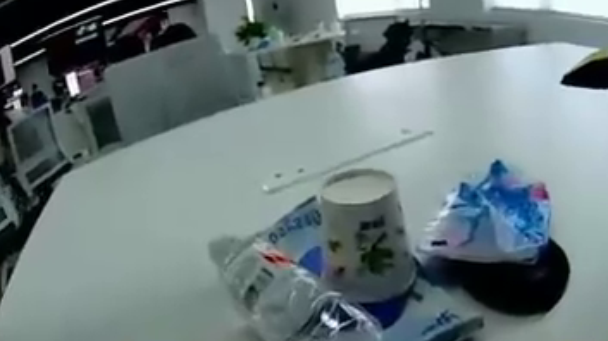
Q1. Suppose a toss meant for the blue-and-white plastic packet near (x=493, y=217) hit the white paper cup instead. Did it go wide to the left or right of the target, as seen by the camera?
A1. left

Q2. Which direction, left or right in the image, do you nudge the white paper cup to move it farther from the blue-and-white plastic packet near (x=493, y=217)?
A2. left

